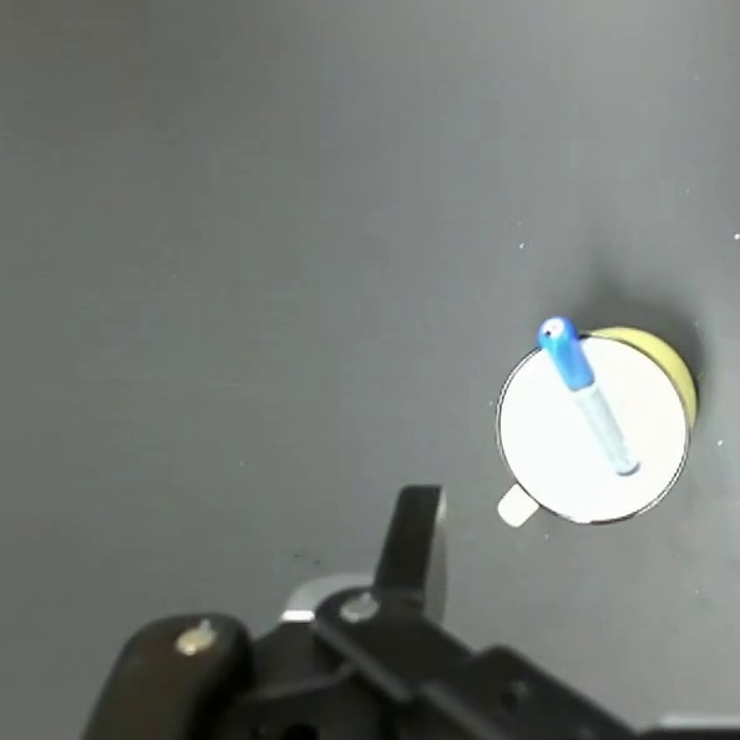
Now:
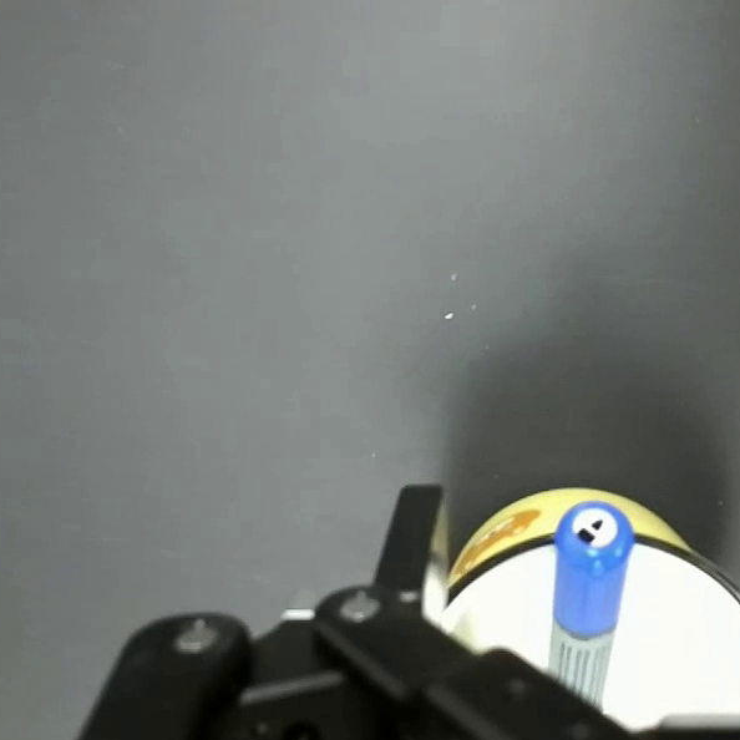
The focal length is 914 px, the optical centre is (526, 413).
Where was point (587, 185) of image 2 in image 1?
[581, 150]
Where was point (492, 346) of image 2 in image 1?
[547, 256]
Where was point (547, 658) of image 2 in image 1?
[568, 407]
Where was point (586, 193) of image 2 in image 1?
[581, 156]
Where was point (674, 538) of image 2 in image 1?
[655, 344]
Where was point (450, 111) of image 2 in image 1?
[498, 128]
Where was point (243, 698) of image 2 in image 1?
on the gripper
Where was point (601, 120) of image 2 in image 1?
[581, 111]
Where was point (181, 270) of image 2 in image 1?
[379, 249]
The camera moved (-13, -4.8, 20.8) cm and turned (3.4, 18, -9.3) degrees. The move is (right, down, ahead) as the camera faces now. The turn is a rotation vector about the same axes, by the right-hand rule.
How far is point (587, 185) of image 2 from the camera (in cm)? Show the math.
Match in image 1: (581, 150)
Lens distortion: small
With the camera's turn undone = (581, 150) rotated by (-3.4, -18, 9.3) degrees = (330, 191)
Shift in x = 330 - 587 = -257 px
Pixels from centre = 330 - 526 = -196 px
Depth = (focal length × move right - pixels from centre × move ahead) / shift = (914 × (-13) - (-196) × 20.8) / (-257) = (-11882 - (-4076.8)) / (-257) = -7805.2 / (-257) = 30.4 cm
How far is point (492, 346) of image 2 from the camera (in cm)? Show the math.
Match in image 1: (547, 256)
Lens distortion: small
With the camera's turn undone = (547, 256) rotated by (-3.4, -18, 9.3) degrees = (277, 288)
Shift in x = 277 - 492 = -215 px
Pixels from centre = 277 - 526 = -249 px
Depth = (focal length × move right - pixels from centre × move ahead) / shift = (914 × (-13) - (-249) × 20.8) / (-215) = (-11882 - (-5179.2)) / (-215) = -6702.8 / (-215) = 31.2 cm
